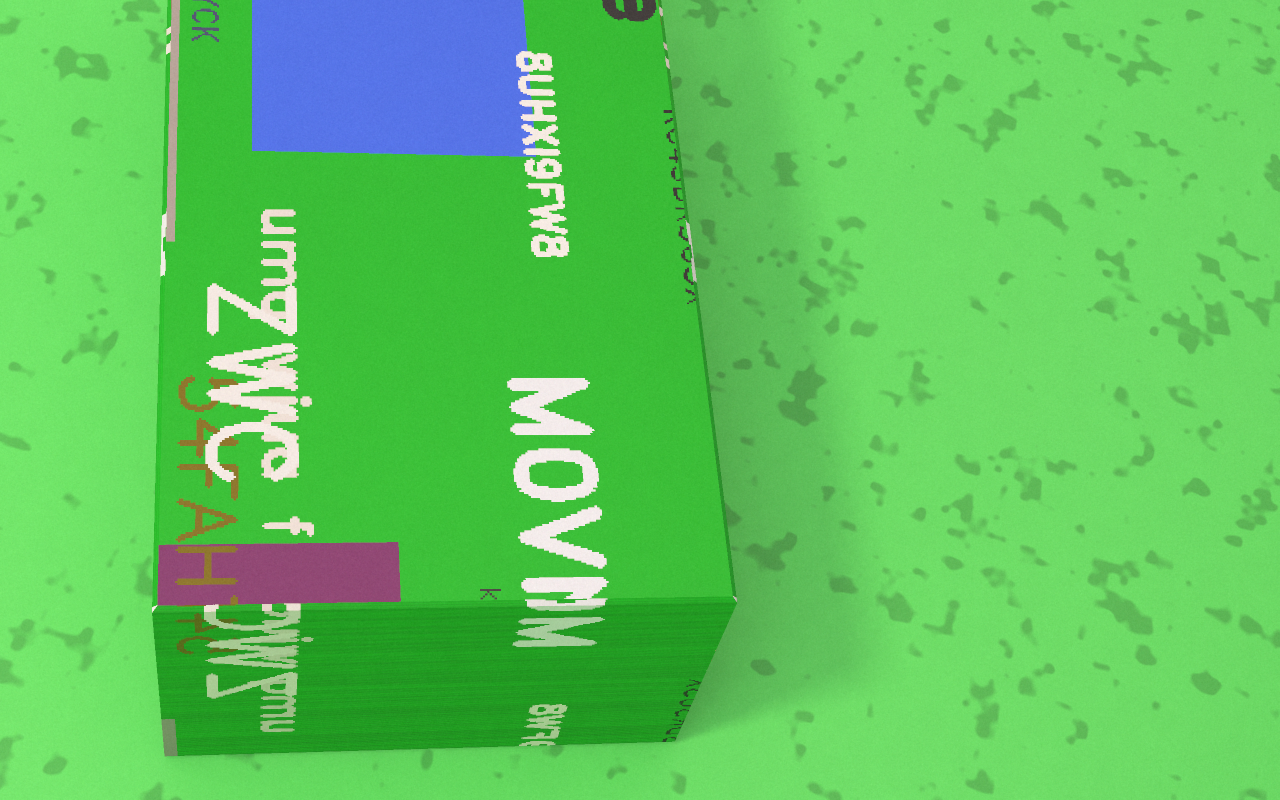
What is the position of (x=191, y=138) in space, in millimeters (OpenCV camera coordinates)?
(-78, -46, 373)

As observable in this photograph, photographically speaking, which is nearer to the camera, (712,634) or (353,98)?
(712,634)

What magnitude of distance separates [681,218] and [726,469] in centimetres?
6.6

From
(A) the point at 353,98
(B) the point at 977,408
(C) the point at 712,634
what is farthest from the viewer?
(B) the point at 977,408

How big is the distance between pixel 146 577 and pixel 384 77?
10.2 cm

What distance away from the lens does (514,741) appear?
387 mm

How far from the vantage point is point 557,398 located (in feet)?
1.174

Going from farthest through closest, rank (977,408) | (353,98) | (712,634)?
(977,408), (353,98), (712,634)

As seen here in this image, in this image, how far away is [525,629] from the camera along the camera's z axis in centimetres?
34.6

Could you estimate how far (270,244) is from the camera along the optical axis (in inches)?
14.36

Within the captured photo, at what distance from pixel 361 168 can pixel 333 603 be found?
84 mm

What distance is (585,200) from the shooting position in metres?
0.380

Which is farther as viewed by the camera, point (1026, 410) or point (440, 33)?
point (1026, 410)

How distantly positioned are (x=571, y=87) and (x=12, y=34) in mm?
137

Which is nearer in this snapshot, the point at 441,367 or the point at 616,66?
the point at 441,367

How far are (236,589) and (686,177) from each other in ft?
0.556

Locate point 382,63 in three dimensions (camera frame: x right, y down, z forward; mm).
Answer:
(-47, -61, 389)

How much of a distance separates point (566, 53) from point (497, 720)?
0.123 meters

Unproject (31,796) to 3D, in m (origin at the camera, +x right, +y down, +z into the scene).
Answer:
(-0.106, 0.069, 0.371)

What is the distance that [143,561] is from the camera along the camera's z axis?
397mm

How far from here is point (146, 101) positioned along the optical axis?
0.451 metres

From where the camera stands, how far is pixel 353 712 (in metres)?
0.369

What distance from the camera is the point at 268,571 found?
1.094 ft
